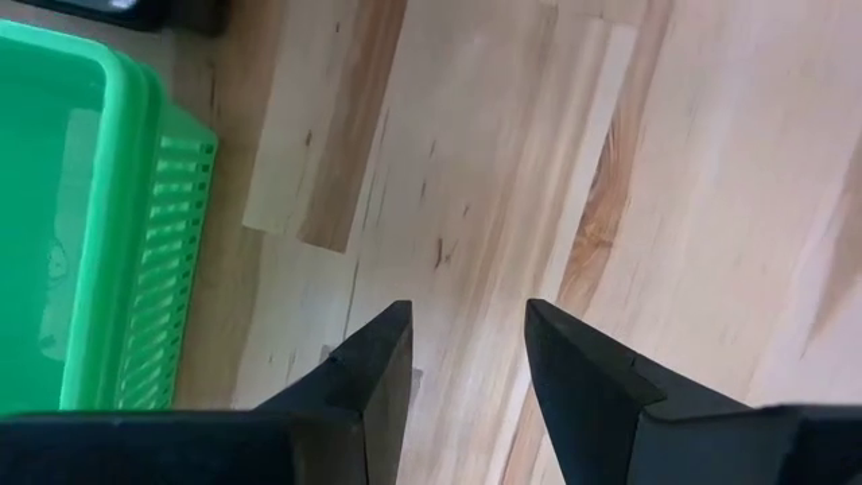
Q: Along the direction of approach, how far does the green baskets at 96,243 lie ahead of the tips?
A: 0.008 metres.
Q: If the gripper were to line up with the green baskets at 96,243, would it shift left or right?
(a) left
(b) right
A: (a) left
